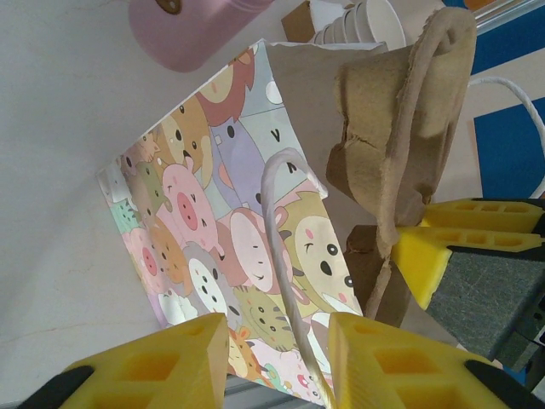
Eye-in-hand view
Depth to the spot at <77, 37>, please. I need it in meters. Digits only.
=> 0.344
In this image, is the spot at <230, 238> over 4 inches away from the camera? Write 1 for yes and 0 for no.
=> 1
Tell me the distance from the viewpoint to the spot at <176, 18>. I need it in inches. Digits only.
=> 13.3
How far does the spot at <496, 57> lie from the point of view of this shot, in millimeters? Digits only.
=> 789
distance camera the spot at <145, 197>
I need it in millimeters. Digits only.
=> 270
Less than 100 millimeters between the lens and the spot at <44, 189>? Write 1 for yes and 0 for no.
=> 0
